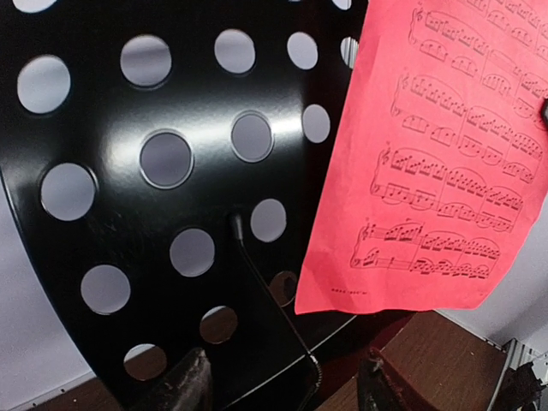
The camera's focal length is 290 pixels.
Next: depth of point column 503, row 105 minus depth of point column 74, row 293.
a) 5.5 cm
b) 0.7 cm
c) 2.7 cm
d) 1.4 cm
a
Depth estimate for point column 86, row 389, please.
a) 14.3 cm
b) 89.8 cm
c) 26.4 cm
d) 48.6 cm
d
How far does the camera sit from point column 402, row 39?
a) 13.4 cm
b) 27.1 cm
a
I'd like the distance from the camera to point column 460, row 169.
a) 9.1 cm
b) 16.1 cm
b
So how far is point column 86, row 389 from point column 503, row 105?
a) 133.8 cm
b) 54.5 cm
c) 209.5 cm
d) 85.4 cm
d
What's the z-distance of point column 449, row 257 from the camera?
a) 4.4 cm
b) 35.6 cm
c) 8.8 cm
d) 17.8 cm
d
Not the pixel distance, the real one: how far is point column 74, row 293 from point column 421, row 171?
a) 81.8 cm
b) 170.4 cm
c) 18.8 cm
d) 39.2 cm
c
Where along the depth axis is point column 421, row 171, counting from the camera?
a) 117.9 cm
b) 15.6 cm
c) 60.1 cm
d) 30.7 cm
b
